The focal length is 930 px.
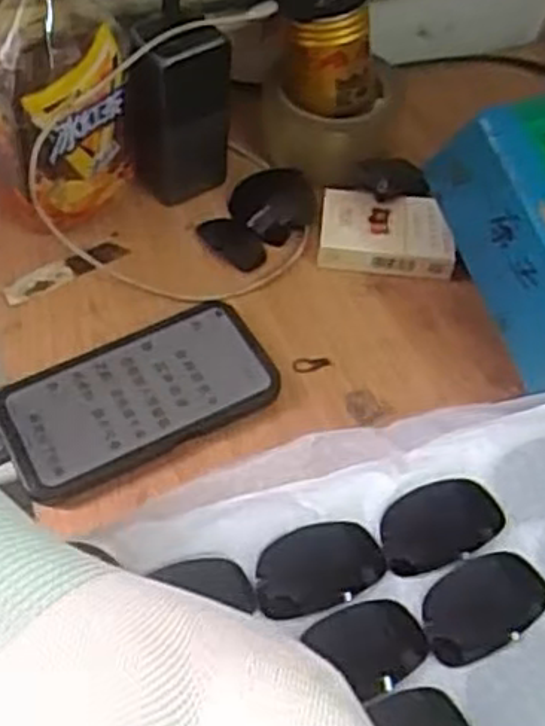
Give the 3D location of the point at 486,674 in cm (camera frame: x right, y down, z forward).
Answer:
(8.0, 11.8, 37.9)

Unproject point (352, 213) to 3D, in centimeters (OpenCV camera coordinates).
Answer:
(5.4, -10.6, 65.1)

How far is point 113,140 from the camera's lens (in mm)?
604

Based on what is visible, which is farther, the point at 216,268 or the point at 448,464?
the point at 216,268

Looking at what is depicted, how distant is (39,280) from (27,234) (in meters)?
0.037

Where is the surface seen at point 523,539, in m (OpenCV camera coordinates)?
(0.104, 0.073, 0.415)

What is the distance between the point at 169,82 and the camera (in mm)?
588

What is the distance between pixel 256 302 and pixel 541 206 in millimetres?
193

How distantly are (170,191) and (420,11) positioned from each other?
0.263 metres

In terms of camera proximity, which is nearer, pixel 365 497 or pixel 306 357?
pixel 365 497

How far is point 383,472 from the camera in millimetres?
426

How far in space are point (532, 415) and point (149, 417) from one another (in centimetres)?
22.0

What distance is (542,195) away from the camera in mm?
517

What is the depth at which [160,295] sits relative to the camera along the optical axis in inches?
24.23

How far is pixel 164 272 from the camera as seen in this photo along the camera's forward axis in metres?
0.627

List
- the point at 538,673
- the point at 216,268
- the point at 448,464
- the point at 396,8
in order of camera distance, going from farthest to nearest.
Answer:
1. the point at 396,8
2. the point at 216,268
3. the point at 448,464
4. the point at 538,673

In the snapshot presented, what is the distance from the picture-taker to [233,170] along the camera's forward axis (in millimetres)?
685

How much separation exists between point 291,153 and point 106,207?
14.4cm

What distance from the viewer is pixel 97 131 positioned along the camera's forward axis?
58.4 centimetres

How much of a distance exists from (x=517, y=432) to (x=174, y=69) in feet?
1.012

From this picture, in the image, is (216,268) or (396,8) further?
(396,8)

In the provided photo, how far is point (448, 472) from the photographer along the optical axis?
16.70 inches

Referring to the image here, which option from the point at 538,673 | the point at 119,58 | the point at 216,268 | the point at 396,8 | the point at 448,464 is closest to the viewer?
the point at 538,673
